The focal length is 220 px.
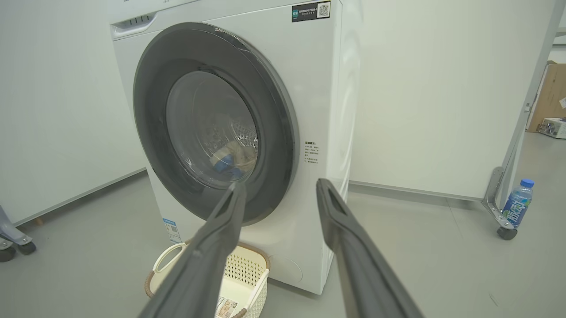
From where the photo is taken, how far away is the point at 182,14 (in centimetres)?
45.9

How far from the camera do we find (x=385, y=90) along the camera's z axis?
96.8cm

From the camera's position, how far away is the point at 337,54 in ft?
1.260

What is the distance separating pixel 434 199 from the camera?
1164 mm

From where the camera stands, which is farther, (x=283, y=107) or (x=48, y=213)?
(x=48, y=213)

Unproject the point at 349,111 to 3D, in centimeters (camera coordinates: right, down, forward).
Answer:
(19.1, -18.4, 62.8)

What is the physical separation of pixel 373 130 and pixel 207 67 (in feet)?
2.745

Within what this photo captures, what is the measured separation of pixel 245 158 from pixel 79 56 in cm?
107.3

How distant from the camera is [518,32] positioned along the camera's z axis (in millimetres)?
726

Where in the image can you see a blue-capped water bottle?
(517, 205)

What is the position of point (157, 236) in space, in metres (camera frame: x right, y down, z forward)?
(-0.544, 0.266, 0.944)

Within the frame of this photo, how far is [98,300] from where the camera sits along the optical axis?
663 mm

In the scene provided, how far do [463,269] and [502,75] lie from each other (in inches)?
29.20

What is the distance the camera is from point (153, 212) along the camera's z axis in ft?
3.661

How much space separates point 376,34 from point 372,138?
44.6 cm

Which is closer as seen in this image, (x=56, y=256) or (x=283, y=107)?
(x=283, y=107)

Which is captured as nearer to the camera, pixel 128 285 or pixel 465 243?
pixel 128 285

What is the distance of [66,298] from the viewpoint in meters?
0.667
